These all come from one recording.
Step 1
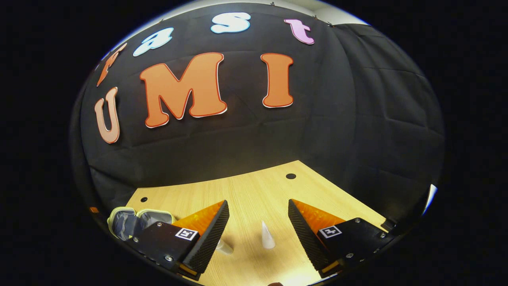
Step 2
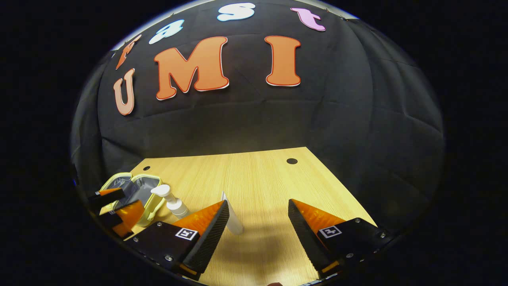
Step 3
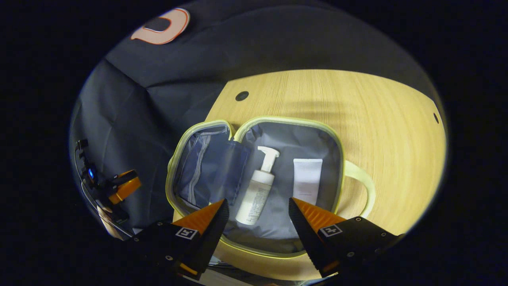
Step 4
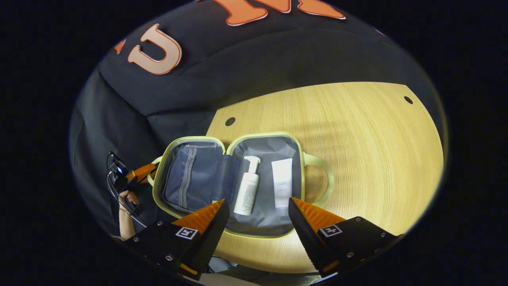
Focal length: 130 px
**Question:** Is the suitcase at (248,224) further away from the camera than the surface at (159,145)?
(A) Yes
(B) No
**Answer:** B

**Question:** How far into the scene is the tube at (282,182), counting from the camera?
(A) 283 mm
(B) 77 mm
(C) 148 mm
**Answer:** A

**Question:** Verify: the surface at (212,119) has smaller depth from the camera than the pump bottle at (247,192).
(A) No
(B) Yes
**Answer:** A

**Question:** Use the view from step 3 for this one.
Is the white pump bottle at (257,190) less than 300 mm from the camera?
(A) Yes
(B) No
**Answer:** A

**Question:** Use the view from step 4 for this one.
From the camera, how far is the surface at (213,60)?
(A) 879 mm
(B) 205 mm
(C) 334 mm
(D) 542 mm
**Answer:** C

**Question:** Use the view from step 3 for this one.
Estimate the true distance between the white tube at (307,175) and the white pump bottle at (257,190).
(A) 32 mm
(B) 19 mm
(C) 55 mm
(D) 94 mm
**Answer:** D

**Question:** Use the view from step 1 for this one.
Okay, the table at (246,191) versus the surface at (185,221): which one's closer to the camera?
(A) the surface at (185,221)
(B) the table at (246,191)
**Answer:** A

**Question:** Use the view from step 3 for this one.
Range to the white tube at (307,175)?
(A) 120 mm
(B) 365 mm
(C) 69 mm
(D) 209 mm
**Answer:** D

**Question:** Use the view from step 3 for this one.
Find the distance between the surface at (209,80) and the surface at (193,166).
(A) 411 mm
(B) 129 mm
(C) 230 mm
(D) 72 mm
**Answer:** A

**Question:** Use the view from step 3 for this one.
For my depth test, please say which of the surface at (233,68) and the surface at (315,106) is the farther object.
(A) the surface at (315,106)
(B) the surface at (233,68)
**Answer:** B

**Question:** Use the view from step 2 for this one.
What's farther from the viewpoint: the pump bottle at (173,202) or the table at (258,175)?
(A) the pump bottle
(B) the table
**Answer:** B

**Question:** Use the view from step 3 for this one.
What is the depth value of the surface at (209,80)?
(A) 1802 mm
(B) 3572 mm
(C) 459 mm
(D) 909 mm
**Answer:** C

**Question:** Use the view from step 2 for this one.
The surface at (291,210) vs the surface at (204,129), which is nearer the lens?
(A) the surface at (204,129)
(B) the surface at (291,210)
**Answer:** B

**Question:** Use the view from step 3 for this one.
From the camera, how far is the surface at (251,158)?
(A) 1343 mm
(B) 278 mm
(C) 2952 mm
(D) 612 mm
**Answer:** B

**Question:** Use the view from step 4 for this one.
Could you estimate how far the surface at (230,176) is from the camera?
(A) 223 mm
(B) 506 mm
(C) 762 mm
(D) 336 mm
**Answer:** D

